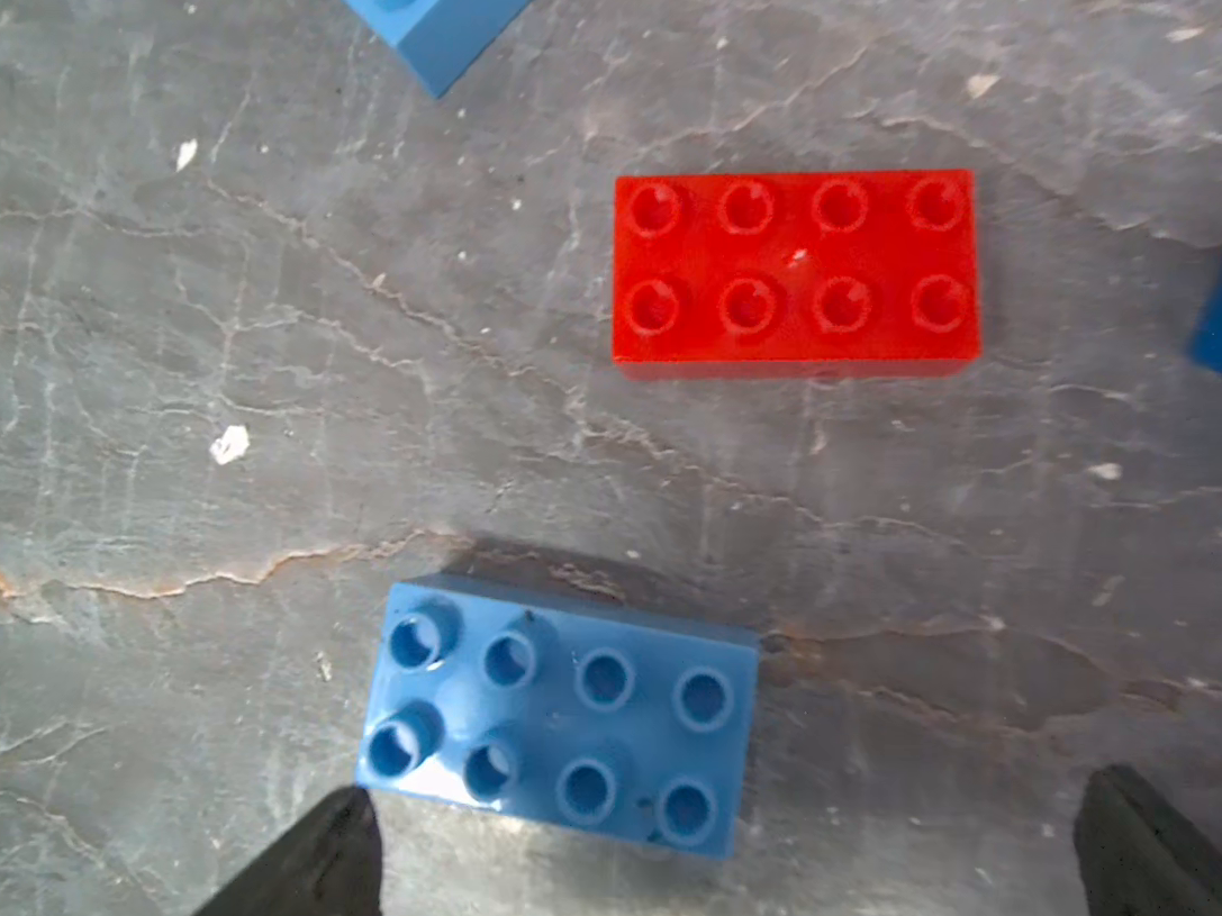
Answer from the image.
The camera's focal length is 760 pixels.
[INFO] the long blue brick max extent (m): 0.065
